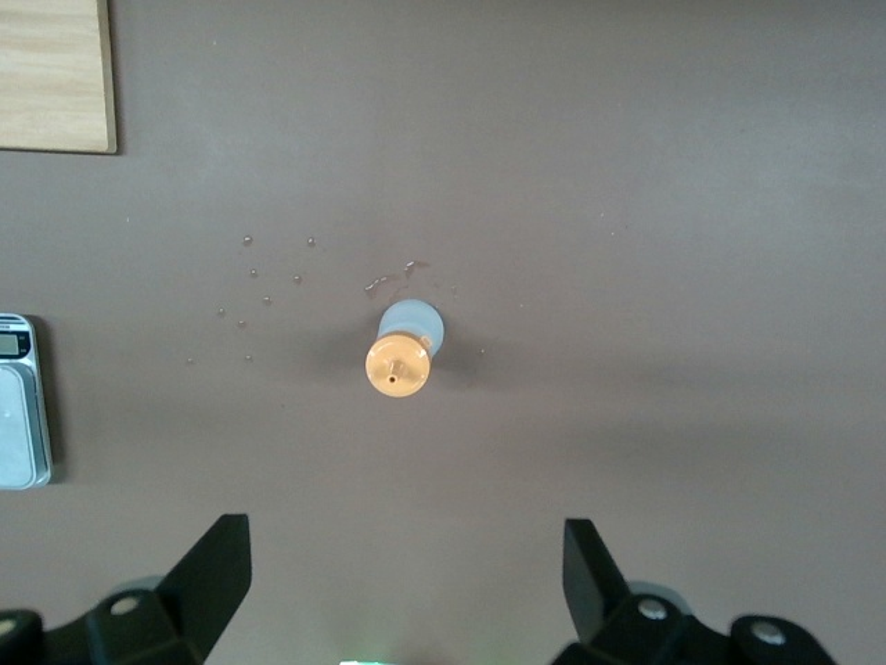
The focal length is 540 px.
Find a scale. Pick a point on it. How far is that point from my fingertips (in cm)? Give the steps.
Where the fingertips would meet: pixel (411, 529), depth ≈ 16.4 cm
Scale: pixel (25, 456), depth ≈ 59.9 cm
Ahead = object depth - fingertip depth = 59.9 - 16.4 = 43.5 cm
Right of the fingertips ≈ -46.4 cm
Down from the fingertips ≈ 7.8 cm
Distance = sqrt(ahead^2 + right^2 + down^2) = sqrt(43.5^2 + (-46.4)^2 + 7.8^2) = 64.1 cm
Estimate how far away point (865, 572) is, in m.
0.655
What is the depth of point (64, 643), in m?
0.102
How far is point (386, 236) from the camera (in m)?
0.581
